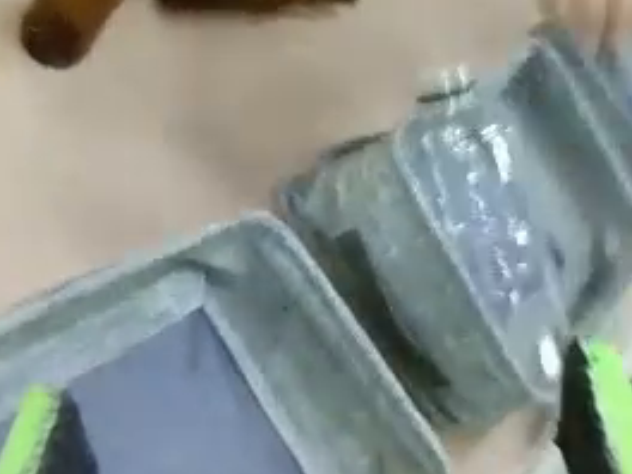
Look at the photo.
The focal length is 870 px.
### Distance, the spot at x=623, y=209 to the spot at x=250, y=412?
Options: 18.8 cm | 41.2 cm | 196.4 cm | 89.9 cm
41.2 cm

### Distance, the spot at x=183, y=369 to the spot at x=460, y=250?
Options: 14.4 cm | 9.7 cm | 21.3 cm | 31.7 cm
21.3 cm

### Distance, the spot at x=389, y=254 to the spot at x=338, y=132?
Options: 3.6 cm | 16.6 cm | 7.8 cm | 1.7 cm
16.6 cm

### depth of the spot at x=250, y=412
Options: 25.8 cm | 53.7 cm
53.7 cm

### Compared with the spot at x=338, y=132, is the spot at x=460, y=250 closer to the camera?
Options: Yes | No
Yes

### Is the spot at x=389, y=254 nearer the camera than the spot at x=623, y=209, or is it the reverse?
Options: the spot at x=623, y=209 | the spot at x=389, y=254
the spot at x=389, y=254

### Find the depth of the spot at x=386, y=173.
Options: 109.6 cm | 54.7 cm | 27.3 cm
54.7 cm

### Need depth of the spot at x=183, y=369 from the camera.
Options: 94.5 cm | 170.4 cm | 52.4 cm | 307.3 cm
52.4 cm

